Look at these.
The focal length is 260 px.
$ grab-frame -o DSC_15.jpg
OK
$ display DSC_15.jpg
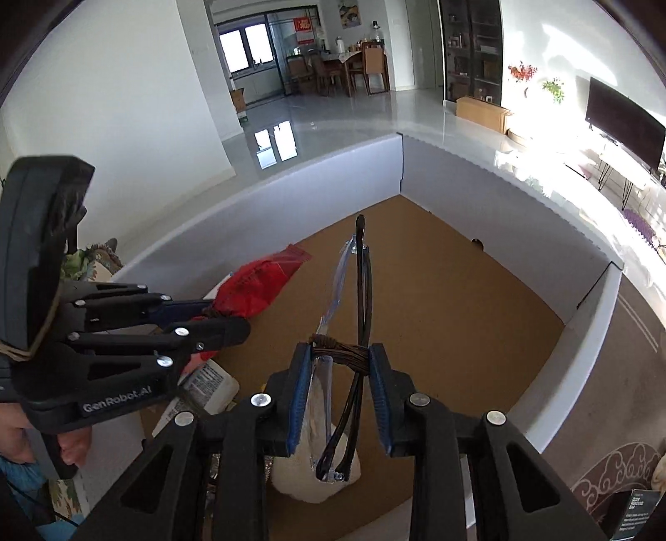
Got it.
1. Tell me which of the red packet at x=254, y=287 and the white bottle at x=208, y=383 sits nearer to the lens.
The red packet
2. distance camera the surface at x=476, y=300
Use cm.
22.7 cm
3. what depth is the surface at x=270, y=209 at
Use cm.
25.9 cm
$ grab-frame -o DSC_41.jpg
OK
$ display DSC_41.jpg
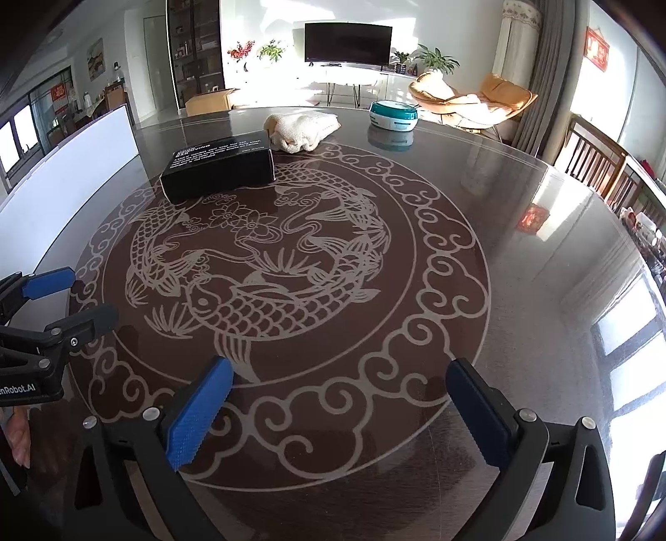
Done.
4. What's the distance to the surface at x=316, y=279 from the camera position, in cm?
14.8 cm
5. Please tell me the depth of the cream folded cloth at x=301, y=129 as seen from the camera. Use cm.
21.8 cm
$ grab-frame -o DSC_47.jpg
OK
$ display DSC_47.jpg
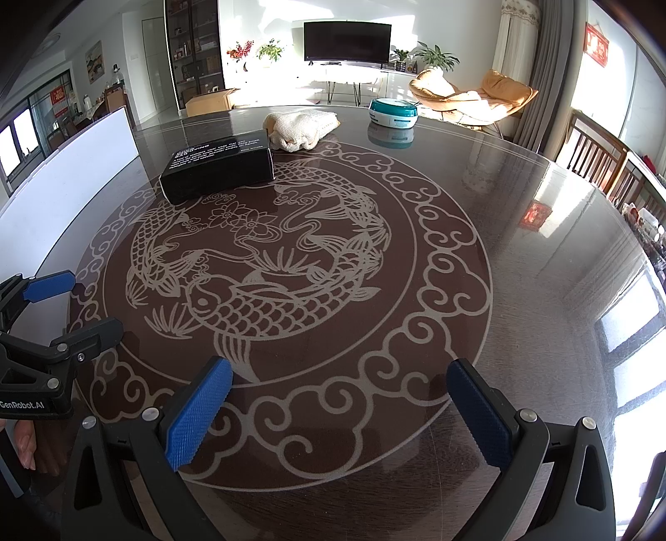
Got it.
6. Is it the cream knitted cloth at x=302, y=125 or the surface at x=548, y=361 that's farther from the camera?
The cream knitted cloth at x=302, y=125
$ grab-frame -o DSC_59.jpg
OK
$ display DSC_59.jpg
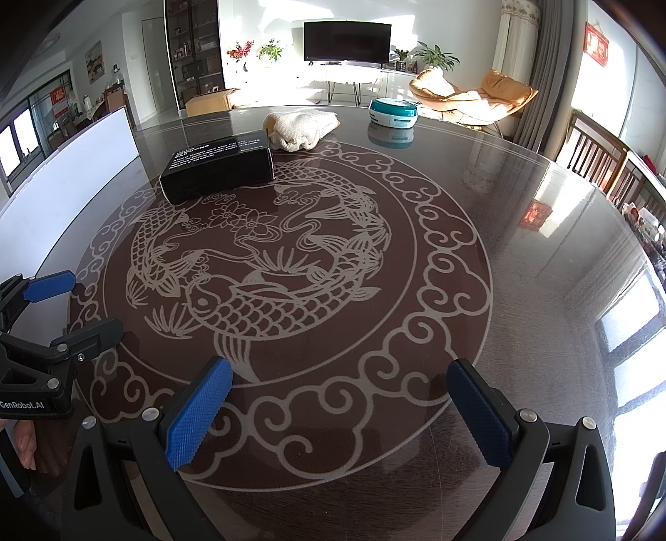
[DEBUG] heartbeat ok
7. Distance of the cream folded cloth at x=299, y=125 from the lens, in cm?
21.6 cm
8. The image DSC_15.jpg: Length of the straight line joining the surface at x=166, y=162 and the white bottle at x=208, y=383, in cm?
178.3 cm
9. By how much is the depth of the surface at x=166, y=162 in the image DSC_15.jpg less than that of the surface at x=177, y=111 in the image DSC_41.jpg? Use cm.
110.2 cm
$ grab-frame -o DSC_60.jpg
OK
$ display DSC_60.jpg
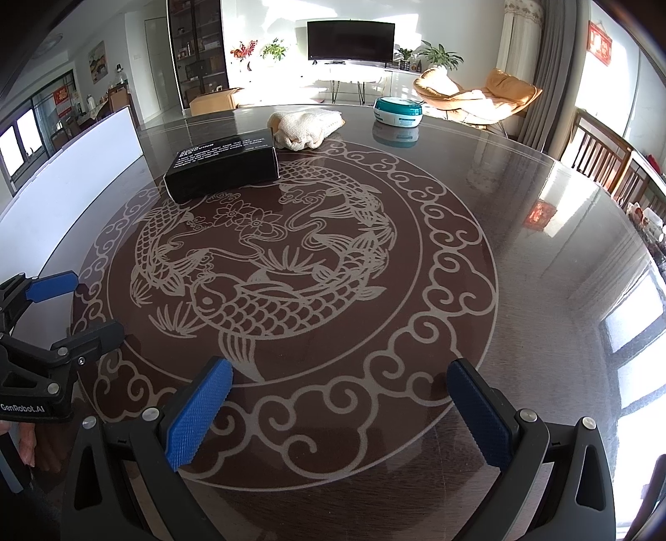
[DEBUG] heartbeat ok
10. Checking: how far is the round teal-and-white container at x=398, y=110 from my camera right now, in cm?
28.5 cm
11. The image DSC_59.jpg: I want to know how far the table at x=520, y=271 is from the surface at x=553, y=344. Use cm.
6.1 cm
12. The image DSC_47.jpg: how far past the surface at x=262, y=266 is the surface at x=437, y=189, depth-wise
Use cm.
6.0 cm
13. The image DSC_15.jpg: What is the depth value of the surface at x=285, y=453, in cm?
6.3 cm
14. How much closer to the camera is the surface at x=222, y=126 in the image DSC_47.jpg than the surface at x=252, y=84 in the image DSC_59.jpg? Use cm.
172.6 cm
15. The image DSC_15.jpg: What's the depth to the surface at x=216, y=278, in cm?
27.4 cm
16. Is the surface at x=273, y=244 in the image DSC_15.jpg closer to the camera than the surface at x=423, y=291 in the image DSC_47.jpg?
Nope
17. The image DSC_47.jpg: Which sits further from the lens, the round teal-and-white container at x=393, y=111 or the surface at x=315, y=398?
The round teal-and-white container at x=393, y=111
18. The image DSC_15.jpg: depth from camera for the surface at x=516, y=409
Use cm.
15.6 cm
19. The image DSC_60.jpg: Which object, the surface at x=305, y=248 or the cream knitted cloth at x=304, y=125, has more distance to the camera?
The cream knitted cloth at x=304, y=125
